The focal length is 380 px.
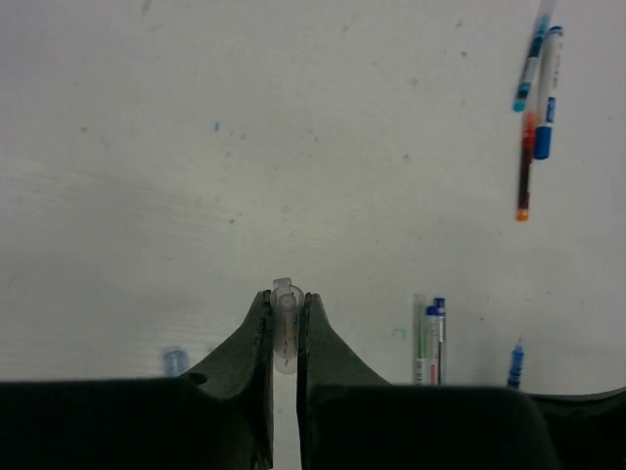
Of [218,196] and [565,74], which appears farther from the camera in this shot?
[565,74]

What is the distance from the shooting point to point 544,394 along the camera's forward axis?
1.308 ft

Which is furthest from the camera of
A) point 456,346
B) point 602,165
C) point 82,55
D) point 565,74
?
point 602,165

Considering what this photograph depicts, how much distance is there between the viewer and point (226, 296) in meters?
0.255

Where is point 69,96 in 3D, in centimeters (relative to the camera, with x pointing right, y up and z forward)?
(-14.4, 8.1, 21.7)

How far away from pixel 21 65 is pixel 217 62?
0.109 m

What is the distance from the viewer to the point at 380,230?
1.015 feet

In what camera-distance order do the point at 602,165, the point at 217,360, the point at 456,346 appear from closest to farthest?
the point at 217,360, the point at 456,346, the point at 602,165

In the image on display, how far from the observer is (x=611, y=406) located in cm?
23.6

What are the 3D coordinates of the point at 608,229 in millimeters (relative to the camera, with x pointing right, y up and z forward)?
(351, 10, 457)

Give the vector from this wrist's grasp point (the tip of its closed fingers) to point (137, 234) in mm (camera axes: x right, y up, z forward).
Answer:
(-103, 27, 83)

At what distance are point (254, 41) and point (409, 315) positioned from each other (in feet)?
0.797

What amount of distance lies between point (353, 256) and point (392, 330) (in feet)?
0.237

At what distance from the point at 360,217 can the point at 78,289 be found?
0.642 ft

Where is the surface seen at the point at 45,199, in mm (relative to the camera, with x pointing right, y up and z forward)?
(-153, 22, 211)

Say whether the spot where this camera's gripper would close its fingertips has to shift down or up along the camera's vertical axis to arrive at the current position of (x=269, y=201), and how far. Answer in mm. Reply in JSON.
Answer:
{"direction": "up", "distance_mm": 50}

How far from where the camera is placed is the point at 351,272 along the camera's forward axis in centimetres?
29.7

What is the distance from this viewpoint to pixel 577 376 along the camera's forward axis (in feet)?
1.393

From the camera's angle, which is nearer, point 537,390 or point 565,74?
point 537,390

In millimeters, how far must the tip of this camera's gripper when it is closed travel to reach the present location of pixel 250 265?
120

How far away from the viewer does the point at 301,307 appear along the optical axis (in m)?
0.127

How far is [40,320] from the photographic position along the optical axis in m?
0.209

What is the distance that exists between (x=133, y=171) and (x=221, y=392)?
0.204 metres

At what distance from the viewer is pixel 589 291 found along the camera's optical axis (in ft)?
1.435

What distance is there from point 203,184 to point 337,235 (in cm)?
10.5

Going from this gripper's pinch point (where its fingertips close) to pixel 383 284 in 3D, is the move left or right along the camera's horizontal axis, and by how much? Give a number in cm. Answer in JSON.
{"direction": "right", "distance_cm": 6.1}

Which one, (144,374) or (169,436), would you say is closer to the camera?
(169,436)
